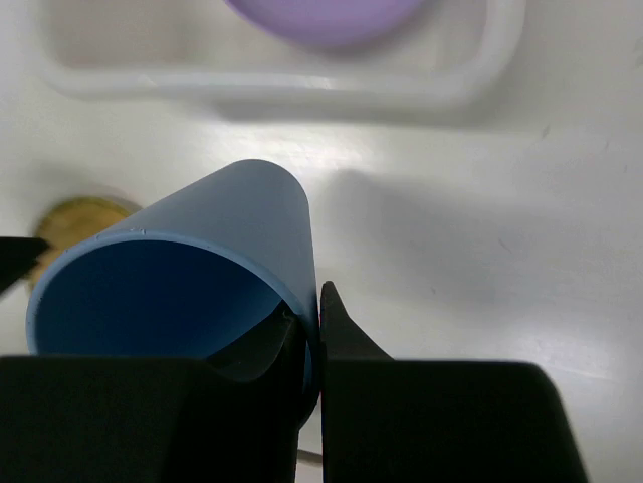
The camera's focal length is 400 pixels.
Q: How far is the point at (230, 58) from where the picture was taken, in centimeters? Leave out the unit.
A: 36.5
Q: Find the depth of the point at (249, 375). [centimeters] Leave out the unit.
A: 6.5
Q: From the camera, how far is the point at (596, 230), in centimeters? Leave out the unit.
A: 32.5
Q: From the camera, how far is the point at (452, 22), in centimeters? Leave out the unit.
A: 32.1
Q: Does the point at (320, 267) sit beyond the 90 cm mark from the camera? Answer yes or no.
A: no
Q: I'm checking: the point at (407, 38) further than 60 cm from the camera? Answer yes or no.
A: no
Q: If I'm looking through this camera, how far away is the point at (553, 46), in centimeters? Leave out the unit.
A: 31.0
